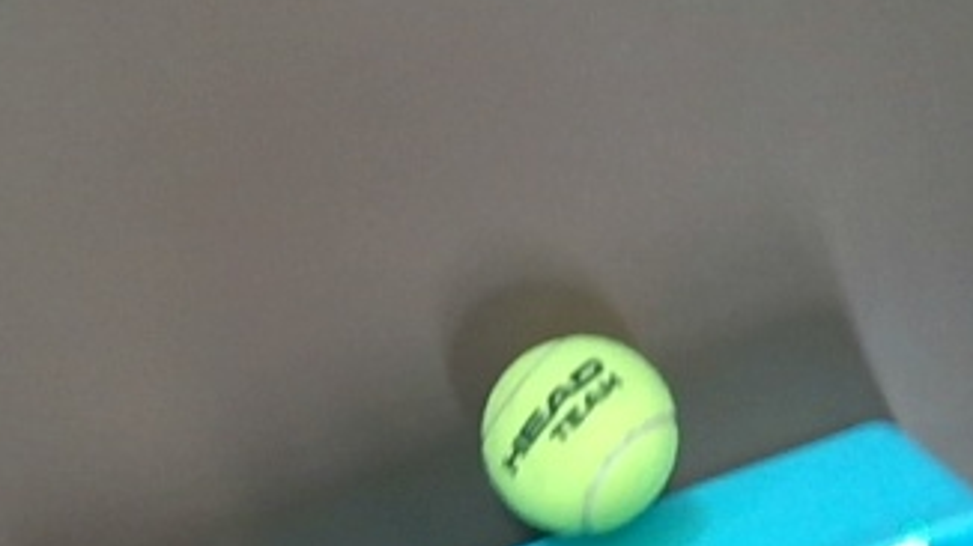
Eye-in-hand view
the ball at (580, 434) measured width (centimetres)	6.6
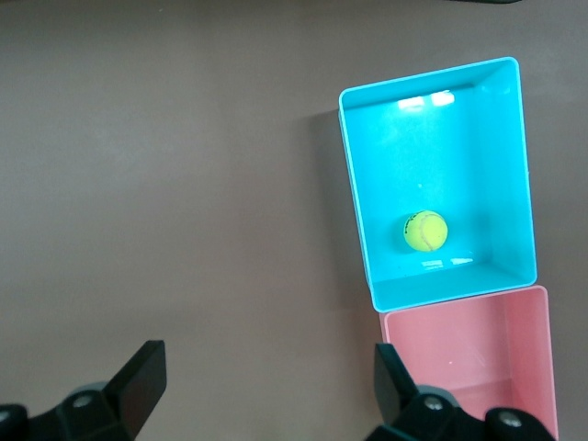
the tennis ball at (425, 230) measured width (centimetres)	6.3
